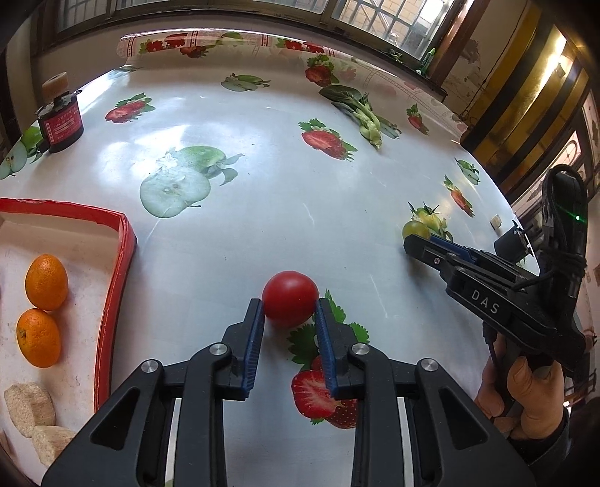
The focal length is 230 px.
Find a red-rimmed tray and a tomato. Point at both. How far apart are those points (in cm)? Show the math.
Red-rimmed tray: at (92, 241), depth ≈ 12.1 cm
Tomato: at (290, 293), depth ≈ 12.1 cm
Offset across the image ≈ 14.3 cm
Depth offset = 12.1 − 12.1 = 0.0 cm
Distance = √(offset across the image² + depth offset²) = √(14.3² + 0.0²) = 14.3 cm
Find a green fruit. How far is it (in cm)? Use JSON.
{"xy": [413, 227], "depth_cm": 19.0}
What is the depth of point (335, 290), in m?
0.16
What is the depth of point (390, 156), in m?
0.30
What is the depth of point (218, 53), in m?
0.32
